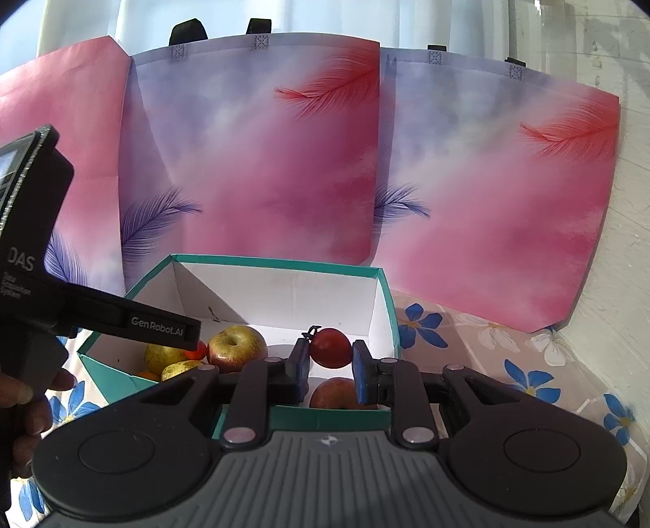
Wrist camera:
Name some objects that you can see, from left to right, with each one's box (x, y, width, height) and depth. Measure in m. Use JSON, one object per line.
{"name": "green and white box", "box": [78, 255, 321, 176], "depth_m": 0.390}
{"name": "yellow fruit", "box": [144, 344, 43, 32], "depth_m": 0.280}
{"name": "yellow fruit", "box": [161, 360, 43, 21], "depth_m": 0.262}
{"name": "red and yellow apple", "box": [208, 325, 60, 48], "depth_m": 0.298}
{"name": "brown round fruit", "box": [310, 377, 67, 33], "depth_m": 0.258}

